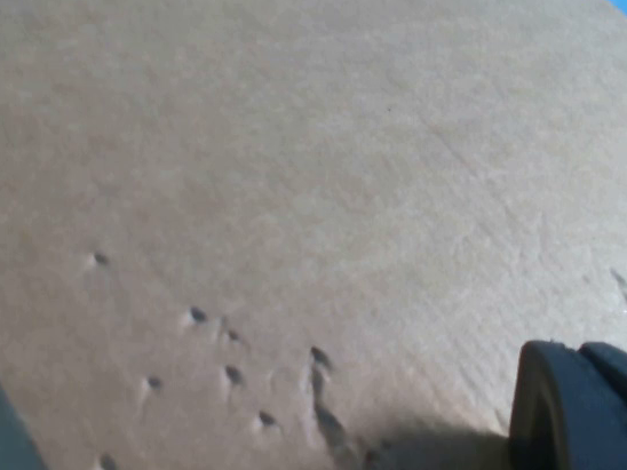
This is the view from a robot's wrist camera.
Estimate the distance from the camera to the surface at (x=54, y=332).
10.1cm
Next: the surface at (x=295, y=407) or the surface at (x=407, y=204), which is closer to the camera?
the surface at (x=295, y=407)
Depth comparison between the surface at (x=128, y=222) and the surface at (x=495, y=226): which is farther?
the surface at (x=495, y=226)
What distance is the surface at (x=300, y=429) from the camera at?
10.6cm
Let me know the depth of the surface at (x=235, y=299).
11.6cm
